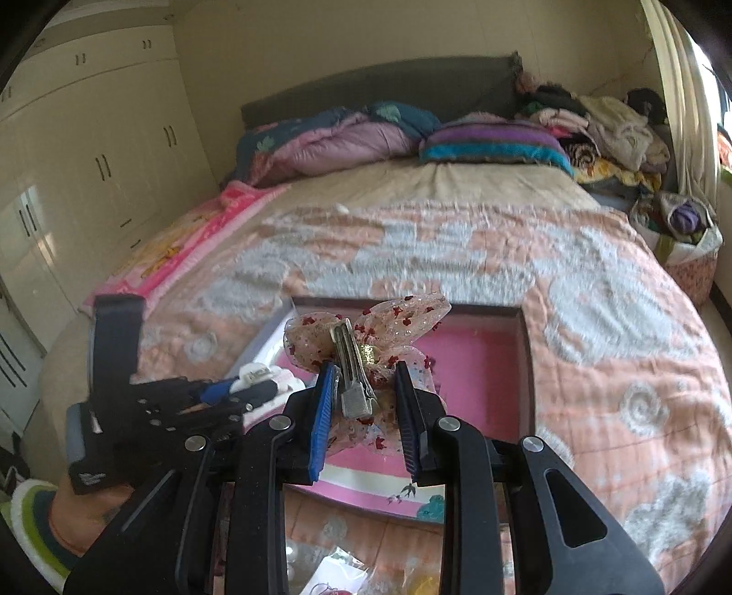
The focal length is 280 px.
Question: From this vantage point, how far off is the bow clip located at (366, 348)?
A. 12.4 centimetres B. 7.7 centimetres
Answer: A. 12.4 centimetres

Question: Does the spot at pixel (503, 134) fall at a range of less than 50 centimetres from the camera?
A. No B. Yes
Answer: A. No

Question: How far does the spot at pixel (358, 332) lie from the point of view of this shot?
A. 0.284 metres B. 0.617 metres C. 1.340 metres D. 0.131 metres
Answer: D. 0.131 metres

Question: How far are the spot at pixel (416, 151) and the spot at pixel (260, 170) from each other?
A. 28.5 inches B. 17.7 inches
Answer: A. 28.5 inches

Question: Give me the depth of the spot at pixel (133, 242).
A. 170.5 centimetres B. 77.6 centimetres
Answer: A. 170.5 centimetres

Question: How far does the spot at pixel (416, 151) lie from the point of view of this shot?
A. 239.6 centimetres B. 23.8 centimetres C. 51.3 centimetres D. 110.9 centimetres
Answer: D. 110.9 centimetres

